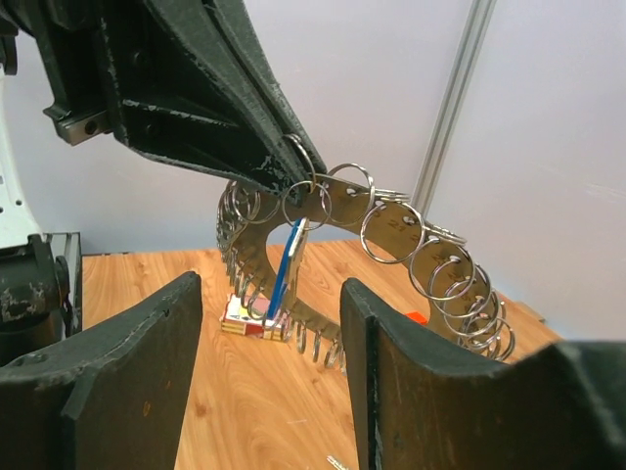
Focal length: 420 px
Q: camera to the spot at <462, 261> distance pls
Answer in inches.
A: Maybe 5.9 in.
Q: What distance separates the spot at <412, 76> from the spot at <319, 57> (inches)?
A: I get 8.3 in.
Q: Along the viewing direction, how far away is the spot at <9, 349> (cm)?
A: About 40.1 cm.
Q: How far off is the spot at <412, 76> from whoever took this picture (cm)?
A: It's about 84.7 cm away.
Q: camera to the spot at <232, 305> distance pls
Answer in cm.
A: The depth is 58.1 cm.
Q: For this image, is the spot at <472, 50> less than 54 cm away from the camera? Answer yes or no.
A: no
